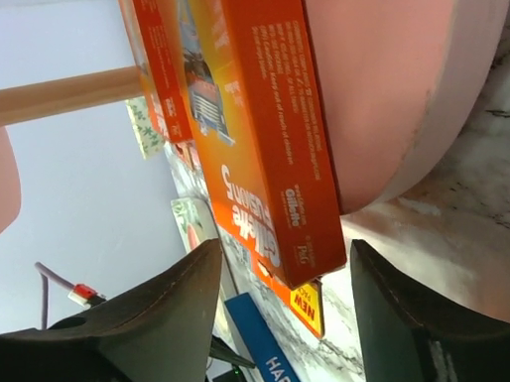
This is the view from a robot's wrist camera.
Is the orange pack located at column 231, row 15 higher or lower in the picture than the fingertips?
higher

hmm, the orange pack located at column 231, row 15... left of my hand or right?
left

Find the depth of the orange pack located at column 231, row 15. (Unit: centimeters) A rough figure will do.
11

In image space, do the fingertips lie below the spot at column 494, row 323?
no

